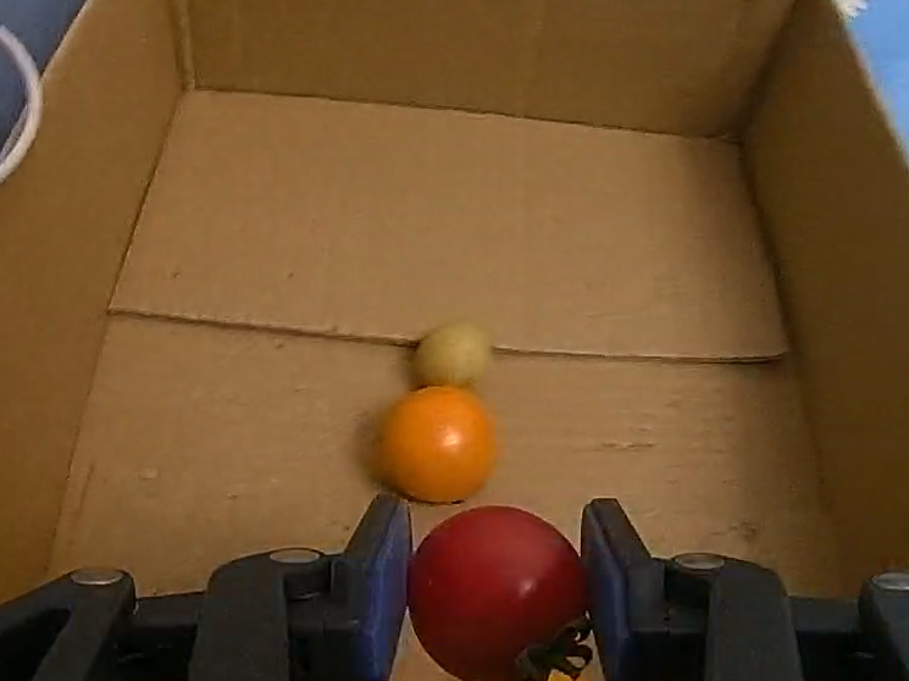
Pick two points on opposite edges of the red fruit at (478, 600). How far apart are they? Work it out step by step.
Physical span ≈ 2.8 cm
Endpoints: (428, 652), (552, 526)
Apparent span = √((552 − 428)² + (652 − 526)²) = 177 px
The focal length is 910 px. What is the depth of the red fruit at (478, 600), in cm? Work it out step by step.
Distance = focal length × physical span ÷ apparent span = 910 × 2.8 ÷ 177 = 14.4 cm
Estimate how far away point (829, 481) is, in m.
0.310
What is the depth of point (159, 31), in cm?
35.1
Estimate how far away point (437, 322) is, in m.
0.342
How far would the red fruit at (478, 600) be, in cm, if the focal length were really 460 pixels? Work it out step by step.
Distance = focal length × physical span ÷ apparent span = 460 × 2.8 ÷ 177 = 7.3 cm
